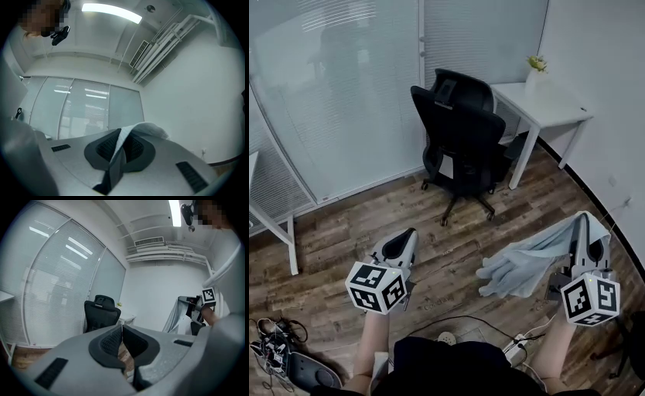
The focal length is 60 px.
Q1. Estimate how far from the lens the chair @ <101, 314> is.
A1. around 2 feet

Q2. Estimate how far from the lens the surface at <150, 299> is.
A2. around 6 feet

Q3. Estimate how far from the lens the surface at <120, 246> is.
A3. around 5 feet

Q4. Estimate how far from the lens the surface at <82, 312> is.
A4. around 3 feet

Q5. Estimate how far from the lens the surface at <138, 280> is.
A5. around 7 feet

